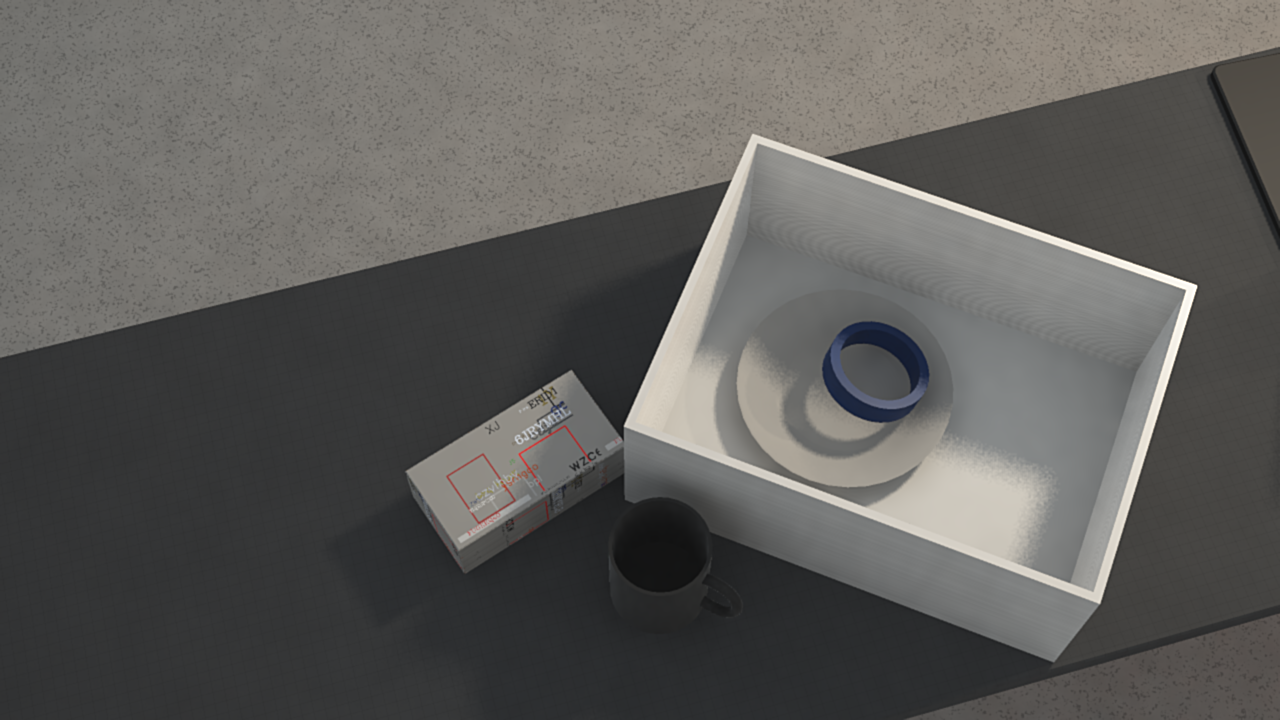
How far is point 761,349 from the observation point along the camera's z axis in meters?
1.658

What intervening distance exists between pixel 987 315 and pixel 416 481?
55.3 centimetres

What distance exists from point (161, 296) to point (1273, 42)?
5.363 ft

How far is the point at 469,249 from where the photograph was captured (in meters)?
1.724

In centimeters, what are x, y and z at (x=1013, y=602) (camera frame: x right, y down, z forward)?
(30.5, 19.8, 147.0)

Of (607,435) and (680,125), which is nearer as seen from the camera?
(607,435)

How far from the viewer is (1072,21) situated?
2.651 meters

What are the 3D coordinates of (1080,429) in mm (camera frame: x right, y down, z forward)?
(402, 63, 1644)

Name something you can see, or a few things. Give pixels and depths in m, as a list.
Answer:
- box (517, 471): 1.560 m

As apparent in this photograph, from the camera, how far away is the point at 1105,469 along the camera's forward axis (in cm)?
162.8

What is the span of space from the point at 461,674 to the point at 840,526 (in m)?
0.354

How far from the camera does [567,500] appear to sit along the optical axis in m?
1.594

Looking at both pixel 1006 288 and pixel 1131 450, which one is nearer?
pixel 1131 450

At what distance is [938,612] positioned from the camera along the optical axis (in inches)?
61.35

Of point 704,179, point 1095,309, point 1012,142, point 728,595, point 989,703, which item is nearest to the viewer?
point 728,595

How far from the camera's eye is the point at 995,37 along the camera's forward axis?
103.89 inches

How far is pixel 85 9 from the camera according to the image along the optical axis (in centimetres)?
265.5

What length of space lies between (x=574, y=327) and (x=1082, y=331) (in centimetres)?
46.7
